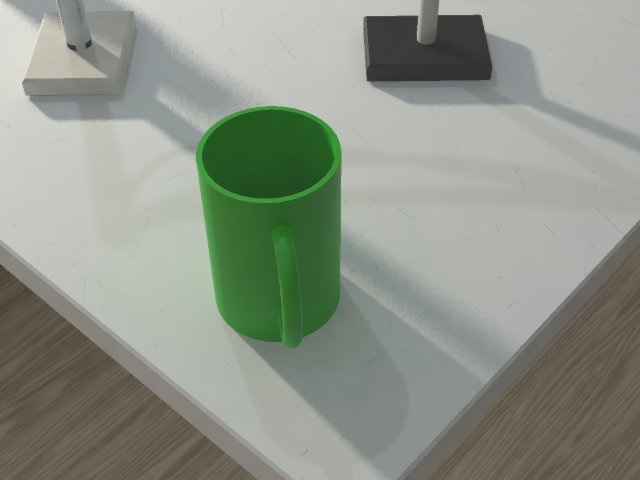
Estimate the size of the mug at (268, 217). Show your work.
True size ≈ 12.9 cm
Edge pixels: (268, 106), (268, 341)
Size in pixels = 341 - 106 = 235 px
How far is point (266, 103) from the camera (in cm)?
68.1
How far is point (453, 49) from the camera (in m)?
0.697
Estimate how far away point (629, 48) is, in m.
0.721
